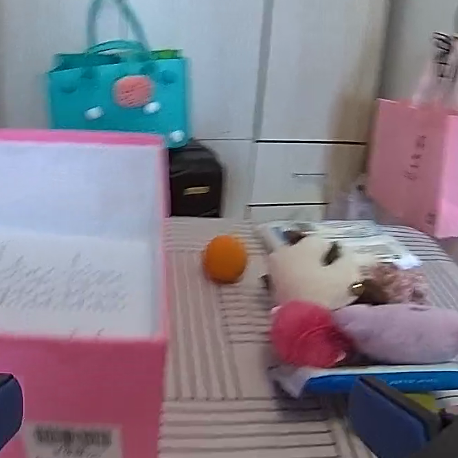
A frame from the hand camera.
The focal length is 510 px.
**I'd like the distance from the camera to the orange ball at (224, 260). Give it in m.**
0.442 m

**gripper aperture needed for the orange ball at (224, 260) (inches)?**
1.6 in

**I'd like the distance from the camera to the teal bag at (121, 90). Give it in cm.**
98.8 cm

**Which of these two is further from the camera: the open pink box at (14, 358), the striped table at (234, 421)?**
The striped table

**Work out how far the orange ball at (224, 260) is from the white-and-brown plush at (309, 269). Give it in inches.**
3.6 in

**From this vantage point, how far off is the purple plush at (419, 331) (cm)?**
28.3 cm

